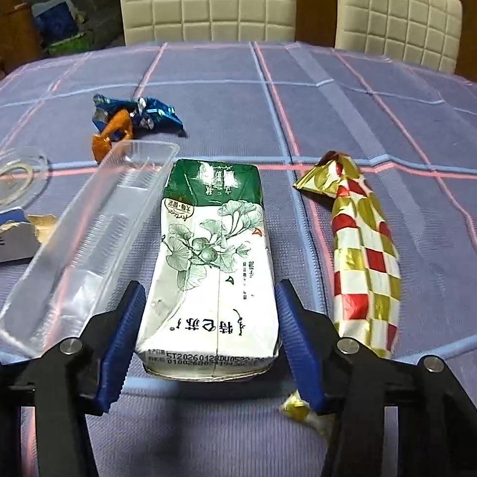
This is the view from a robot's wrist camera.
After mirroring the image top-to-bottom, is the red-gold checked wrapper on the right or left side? right
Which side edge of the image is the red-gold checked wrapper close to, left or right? right
